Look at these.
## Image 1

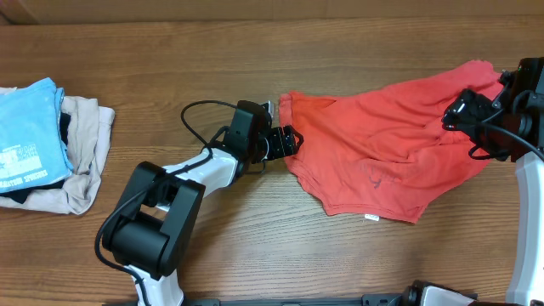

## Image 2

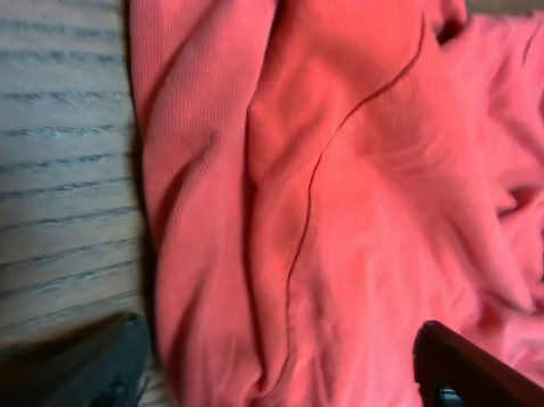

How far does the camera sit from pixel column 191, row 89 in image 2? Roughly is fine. Roughly 10 cm.
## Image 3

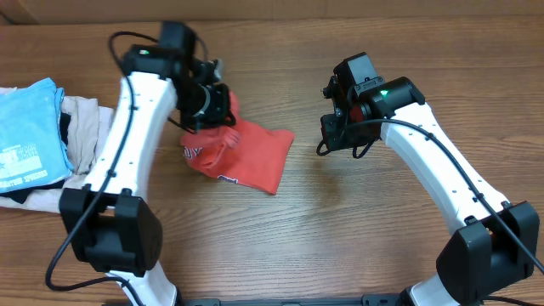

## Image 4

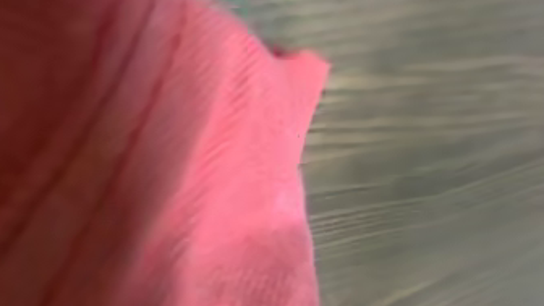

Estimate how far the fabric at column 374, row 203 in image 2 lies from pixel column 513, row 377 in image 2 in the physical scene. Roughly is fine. ~9 cm
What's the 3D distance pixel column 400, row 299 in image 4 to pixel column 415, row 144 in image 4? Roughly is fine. I get 12 cm.
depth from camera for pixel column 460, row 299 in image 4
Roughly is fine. It's roughly 44 cm from the lens.
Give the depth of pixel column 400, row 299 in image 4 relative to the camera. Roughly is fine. The camera is 40 cm from pixel column 400, row 299 in image 4.
